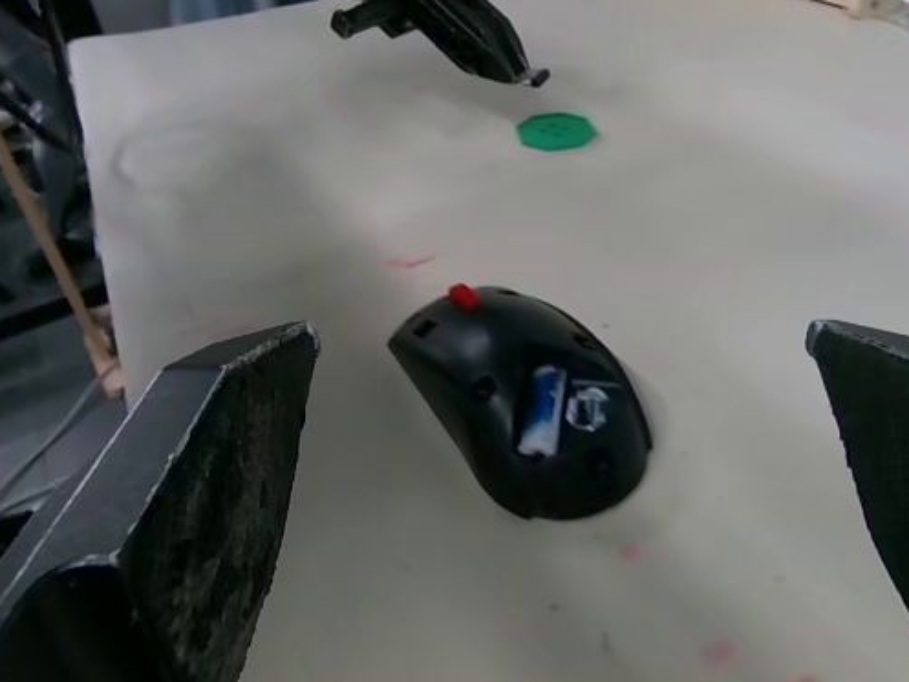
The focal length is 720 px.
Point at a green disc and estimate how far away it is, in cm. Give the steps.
Pixel: (549, 132)
Edge pixels: (518, 132), (595, 132)
Span in the image = 595 - 518 = 77 px
Real span ~ 4.6 cm
Distance from the camera = focal length * real span / span in the image = 720 * 4.6 / 77 = 43.0 cm
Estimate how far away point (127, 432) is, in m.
0.07
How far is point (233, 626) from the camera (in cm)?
7.1
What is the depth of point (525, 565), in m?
0.21
